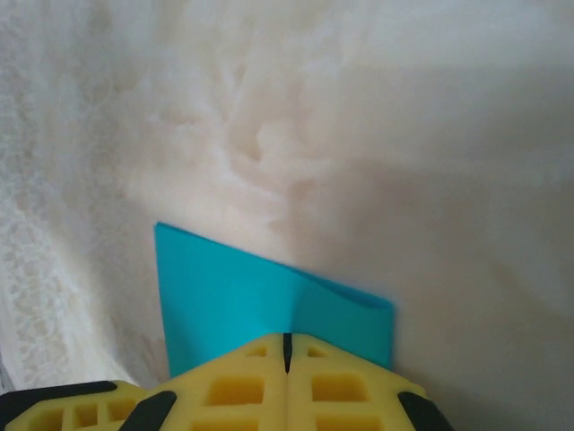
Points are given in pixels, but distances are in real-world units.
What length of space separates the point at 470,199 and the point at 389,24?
0.115ft

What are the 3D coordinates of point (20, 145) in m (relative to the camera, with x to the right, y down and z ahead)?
(-0.196, -0.054, 0.257)

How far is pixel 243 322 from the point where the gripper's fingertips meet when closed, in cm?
2.1

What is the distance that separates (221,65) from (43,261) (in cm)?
25.2

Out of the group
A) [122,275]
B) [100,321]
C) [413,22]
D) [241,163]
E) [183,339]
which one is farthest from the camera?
[100,321]

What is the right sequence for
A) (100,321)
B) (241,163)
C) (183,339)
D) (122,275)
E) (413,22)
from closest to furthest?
(413,22) < (241,163) < (183,339) < (122,275) < (100,321)

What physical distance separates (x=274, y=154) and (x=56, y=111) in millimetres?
166

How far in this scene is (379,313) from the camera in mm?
75

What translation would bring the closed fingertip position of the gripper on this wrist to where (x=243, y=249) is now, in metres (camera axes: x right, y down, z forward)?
(-0.013, -0.027, 0.010)

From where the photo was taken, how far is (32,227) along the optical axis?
0.274 meters

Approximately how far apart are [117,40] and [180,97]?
47mm

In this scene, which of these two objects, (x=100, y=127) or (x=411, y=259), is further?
(x=100, y=127)

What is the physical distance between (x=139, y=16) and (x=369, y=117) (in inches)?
3.82

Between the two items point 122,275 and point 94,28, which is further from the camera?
point 122,275

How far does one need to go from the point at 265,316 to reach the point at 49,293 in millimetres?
249

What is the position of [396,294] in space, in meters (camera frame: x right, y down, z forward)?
(0.023, 0.016, 0.073)

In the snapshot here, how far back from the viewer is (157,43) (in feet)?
0.378

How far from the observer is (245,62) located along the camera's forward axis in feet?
0.295

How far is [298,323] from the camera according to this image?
9.2 centimetres

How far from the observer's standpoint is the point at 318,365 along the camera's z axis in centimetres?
7.3

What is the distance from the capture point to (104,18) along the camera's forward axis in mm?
137

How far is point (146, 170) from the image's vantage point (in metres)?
0.135

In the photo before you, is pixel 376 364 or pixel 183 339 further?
pixel 183 339

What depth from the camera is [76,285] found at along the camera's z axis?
22.2 cm

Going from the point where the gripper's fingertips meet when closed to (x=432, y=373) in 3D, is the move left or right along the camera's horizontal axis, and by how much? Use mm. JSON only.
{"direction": "right", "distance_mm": 29}

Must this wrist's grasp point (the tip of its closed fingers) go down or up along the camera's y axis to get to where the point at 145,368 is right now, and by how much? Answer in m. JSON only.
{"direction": "down", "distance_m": 0.037}

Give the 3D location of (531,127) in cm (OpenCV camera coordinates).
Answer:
(3.7, -1.4, 5.3)
